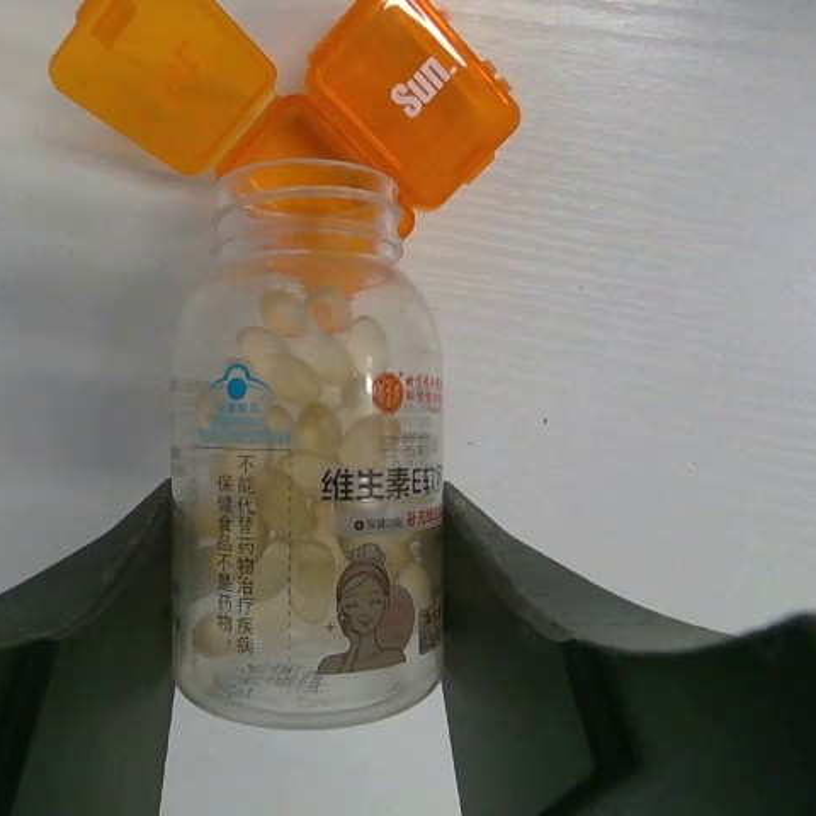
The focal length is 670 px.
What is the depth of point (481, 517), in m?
0.116
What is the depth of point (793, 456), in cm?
19.2
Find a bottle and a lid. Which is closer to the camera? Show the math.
Bottle: at (308, 395), depth ≈ 11.4 cm
Lid: at (395, 80), depth ≈ 13.6 cm
Compare the depths: 11.4 < 13.6
Closer: bottle
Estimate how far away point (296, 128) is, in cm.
14.4
